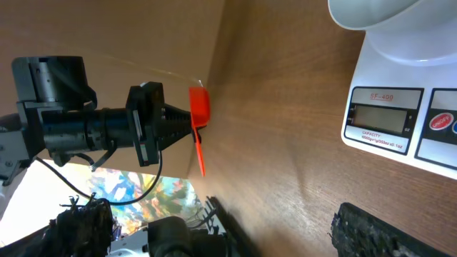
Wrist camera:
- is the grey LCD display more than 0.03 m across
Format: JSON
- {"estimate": false}
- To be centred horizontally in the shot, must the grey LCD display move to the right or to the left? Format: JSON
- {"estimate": "left"}
